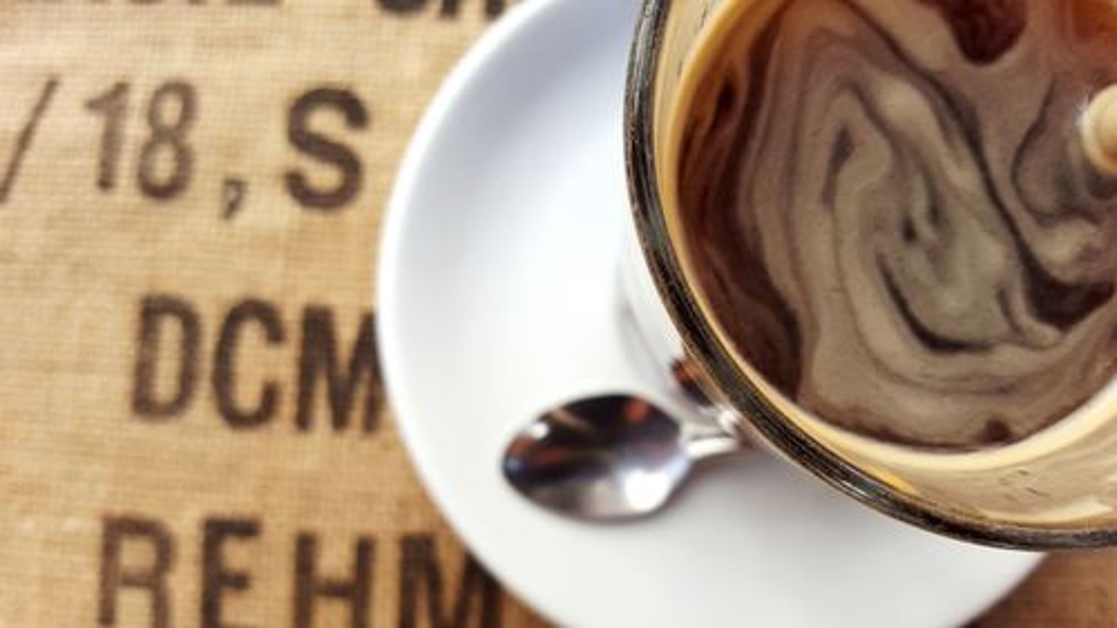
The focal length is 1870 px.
From the image, the width of the metal spoon is estimated at 27 millimetres.
At its longest, the black stenciled letter seen at <231, 365> measures roughly 29 millimetres.
Edge to edge, the black stenciled letter seen at <231, 365> spans 15 millimetres.
From the lens, the metal spoon is about 409 millimetres away.
